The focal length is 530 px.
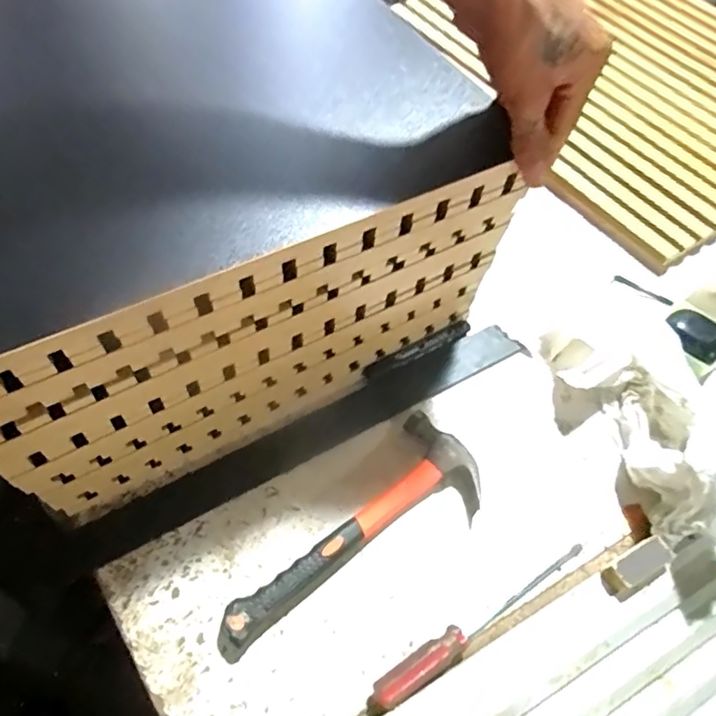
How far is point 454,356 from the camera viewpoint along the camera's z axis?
1.890ft

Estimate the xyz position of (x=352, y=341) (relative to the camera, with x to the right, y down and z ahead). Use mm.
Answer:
(-7, -13, 482)

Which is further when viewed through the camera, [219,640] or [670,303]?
[670,303]

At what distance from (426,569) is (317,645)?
0.381ft

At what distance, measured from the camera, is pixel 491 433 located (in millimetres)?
536

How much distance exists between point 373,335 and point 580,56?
240 mm

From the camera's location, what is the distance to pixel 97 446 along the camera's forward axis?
1.221 feet

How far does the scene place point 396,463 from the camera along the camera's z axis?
499 millimetres

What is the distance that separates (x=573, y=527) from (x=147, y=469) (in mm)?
387

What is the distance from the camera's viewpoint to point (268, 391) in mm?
467

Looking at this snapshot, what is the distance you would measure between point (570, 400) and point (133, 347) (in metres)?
0.44

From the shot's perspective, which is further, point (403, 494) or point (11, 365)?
point (403, 494)

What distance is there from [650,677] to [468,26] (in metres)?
0.47

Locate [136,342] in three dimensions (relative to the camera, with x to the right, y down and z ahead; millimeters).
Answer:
(-138, -9, 319)

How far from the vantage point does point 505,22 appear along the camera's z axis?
350 mm

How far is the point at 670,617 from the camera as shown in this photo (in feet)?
1.42

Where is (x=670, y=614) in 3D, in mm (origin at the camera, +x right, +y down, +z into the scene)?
(252, 210, 435)

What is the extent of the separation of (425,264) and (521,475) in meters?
0.22

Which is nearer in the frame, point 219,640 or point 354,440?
point 219,640

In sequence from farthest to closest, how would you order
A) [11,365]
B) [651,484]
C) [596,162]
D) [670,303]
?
1. [596,162]
2. [670,303]
3. [651,484]
4. [11,365]

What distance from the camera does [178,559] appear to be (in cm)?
41.5

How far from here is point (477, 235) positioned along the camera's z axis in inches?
18.56

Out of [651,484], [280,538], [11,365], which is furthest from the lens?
[651,484]
